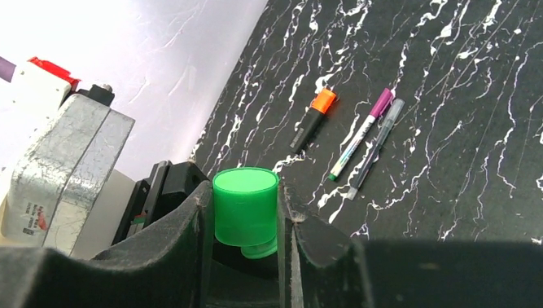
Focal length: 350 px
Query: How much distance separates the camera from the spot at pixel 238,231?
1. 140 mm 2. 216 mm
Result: 1.
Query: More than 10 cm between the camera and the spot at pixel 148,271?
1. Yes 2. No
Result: 2.
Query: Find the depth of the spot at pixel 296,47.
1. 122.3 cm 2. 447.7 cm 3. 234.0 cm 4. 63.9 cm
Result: 4.
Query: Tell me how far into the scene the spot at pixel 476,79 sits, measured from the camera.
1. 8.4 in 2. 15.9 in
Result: 2.
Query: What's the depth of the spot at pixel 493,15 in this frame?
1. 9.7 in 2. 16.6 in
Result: 2.
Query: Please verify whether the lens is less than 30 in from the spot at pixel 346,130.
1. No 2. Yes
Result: 2.
